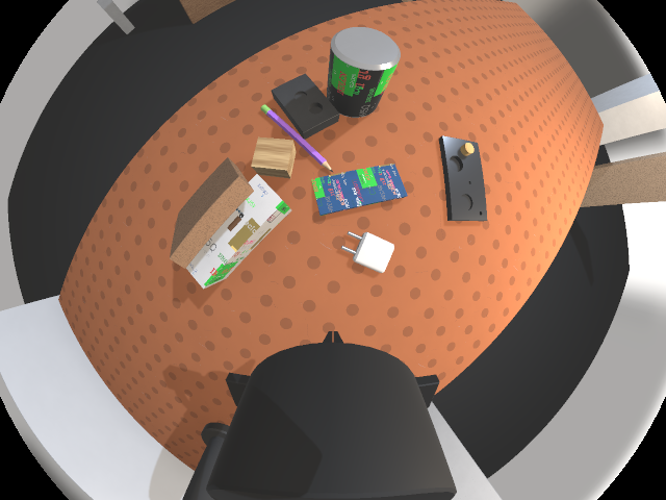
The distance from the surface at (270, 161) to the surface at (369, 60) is 15 centimeters.
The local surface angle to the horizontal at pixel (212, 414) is 0°.
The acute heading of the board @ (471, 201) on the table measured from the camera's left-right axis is 88°.
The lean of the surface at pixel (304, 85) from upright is 89°.
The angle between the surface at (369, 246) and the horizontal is 0°.
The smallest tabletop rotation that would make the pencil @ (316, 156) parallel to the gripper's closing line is 46°.
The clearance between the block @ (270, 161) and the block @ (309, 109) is 2 centimeters.
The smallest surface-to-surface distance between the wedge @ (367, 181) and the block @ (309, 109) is 6 centimeters.
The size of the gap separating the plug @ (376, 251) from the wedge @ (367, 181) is 3 centimeters.
